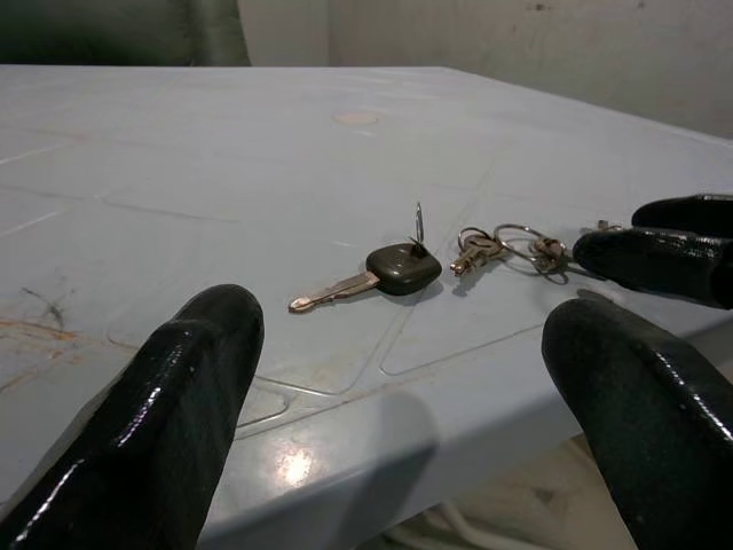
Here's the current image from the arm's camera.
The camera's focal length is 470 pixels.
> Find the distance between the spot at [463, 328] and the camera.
20.1 cm or so.
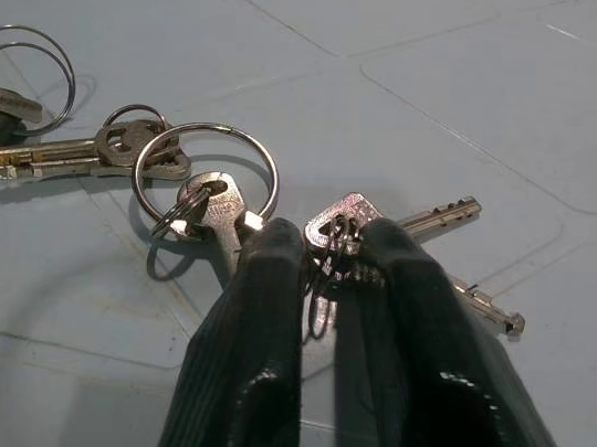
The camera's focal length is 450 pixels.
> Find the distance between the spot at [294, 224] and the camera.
11.8 cm or so.
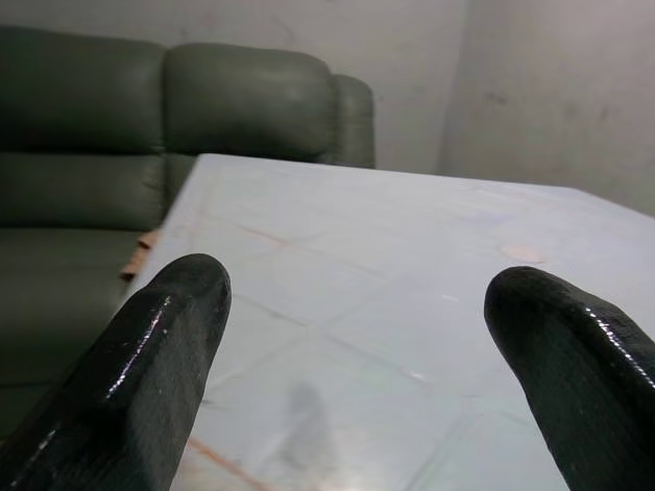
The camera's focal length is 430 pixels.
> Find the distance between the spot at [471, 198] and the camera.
72.3 cm or so.
